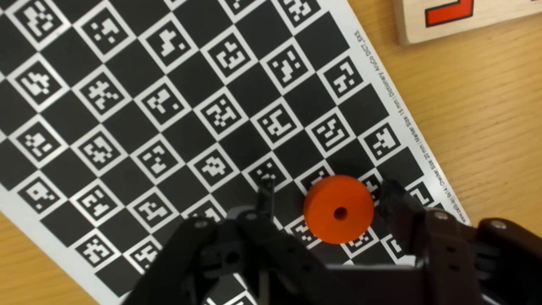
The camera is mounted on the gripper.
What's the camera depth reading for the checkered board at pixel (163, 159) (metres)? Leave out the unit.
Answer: 0.157
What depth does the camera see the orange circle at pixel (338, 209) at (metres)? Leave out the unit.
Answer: 0.165
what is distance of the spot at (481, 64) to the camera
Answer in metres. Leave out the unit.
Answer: 0.160
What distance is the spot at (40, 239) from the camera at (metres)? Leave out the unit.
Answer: 0.164
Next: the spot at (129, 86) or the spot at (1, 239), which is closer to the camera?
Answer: spot at (129, 86)
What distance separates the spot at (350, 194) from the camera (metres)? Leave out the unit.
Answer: 0.158
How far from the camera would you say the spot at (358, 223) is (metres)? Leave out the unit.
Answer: 0.162
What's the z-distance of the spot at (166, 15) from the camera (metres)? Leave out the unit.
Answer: 0.141
